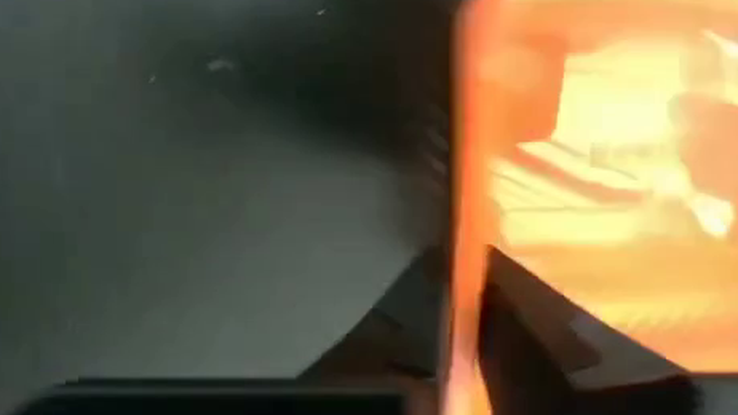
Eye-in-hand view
estimated depth of the surface at column 358, row 241 (inches)	6
viewer distance to the surface at column 58, row 206 (inches)	5
camera depth of the surface at column 333, row 123 (inches)	5
lens-to-surface at column 310, row 61 distance (inches)	5
the surface at column 681, row 118 z distance from camera (inches)	5
